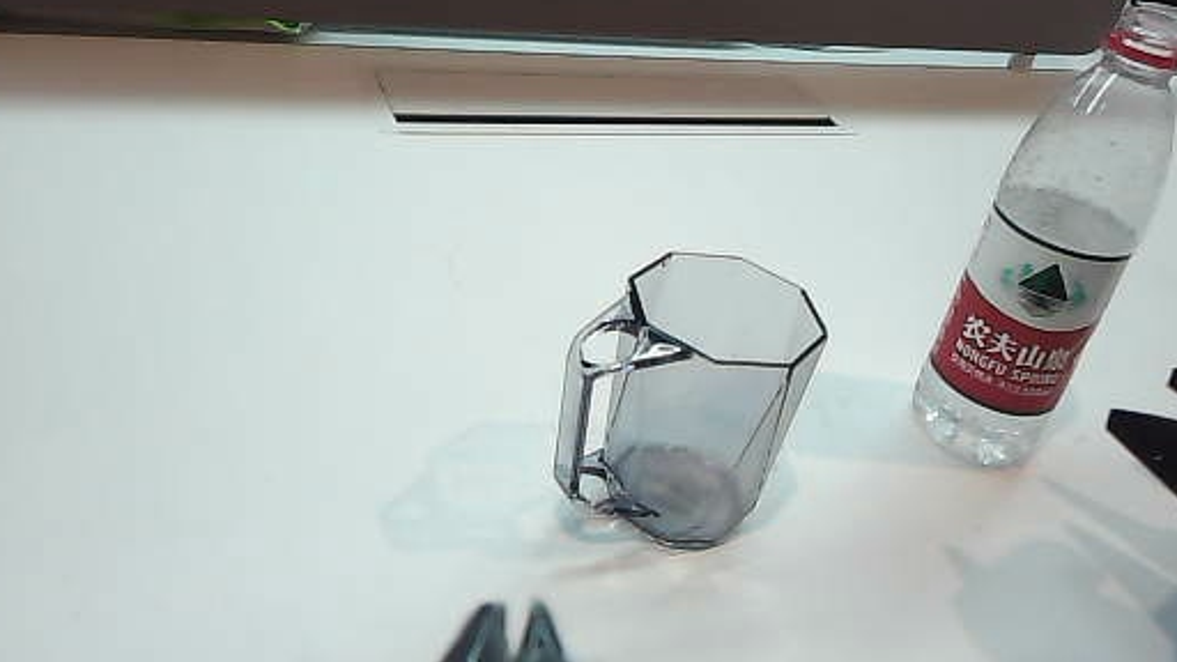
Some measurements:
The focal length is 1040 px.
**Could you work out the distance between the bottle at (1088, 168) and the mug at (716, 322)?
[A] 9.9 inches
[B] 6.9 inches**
B

